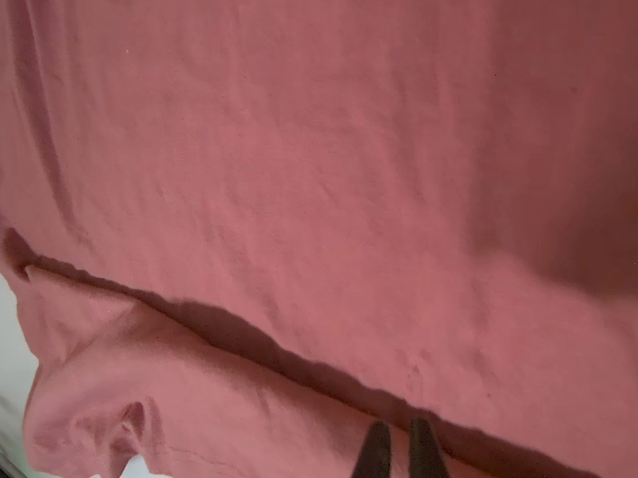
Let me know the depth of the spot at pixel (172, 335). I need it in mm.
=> Roughly 231 millimetres.
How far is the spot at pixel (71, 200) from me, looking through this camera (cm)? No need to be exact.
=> Looks like 29 centimetres.
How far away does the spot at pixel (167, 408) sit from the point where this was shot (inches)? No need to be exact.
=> Roughly 10 inches from the viewpoint.
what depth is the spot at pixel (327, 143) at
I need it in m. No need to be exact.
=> 0.16 metres from the camera.
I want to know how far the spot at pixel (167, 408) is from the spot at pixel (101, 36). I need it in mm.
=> About 207 millimetres apart.
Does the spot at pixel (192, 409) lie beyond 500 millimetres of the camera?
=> no
